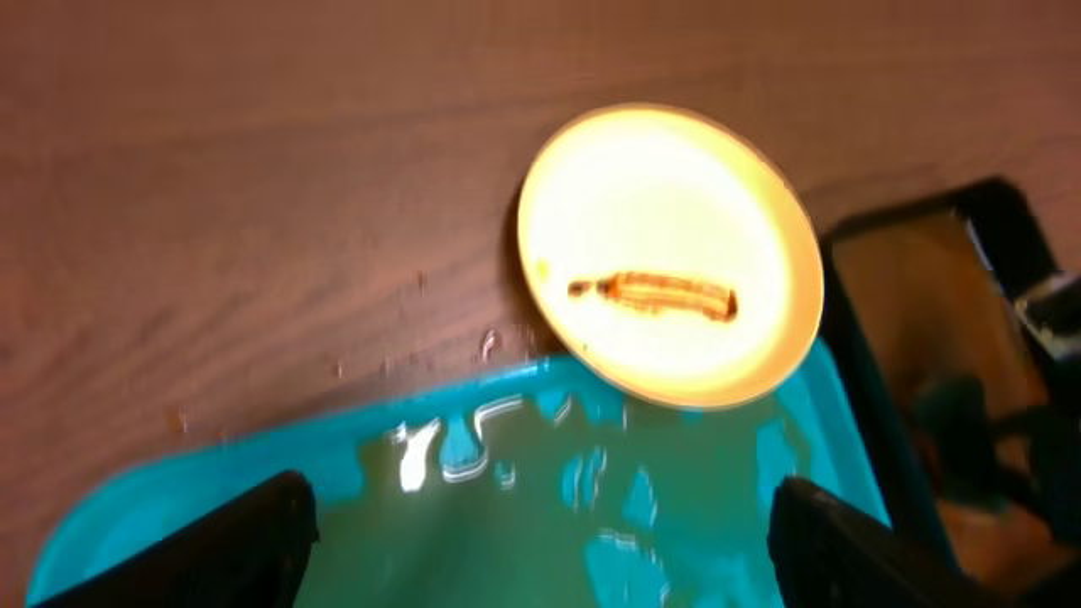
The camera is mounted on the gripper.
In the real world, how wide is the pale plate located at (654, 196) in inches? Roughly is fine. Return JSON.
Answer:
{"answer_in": 7}
